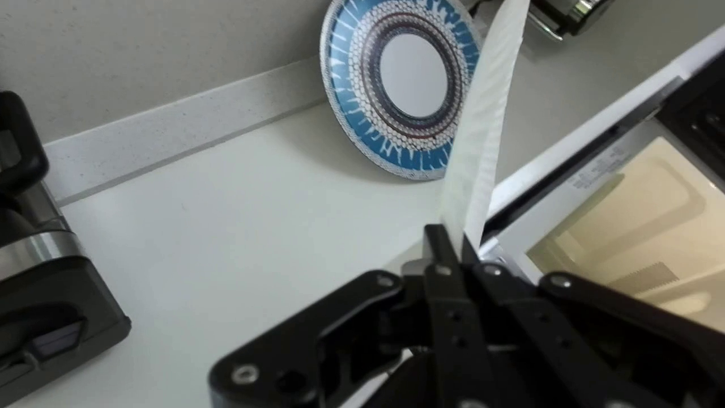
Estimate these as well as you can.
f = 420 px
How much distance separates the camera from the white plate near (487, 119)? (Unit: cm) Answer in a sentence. The white plate near (487, 119) lies at roughly 16.4 centimeters from the camera.
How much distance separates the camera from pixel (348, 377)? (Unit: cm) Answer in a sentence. Pixel (348, 377) lies at roughly 10.9 centimeters from the camera.
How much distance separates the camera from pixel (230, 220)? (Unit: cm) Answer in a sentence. Pixel (230, 220) lies at roughly 67.6 centimeters from the camera.
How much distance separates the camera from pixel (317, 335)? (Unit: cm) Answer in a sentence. Pixel (317, 335) lies at roughly 9.6 centimeters from the camera.
